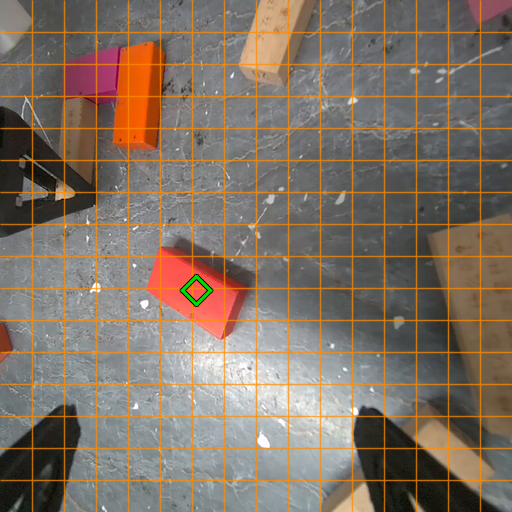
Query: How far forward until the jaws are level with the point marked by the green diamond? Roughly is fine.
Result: 0.08 metres
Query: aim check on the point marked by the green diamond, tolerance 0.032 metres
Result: Yes
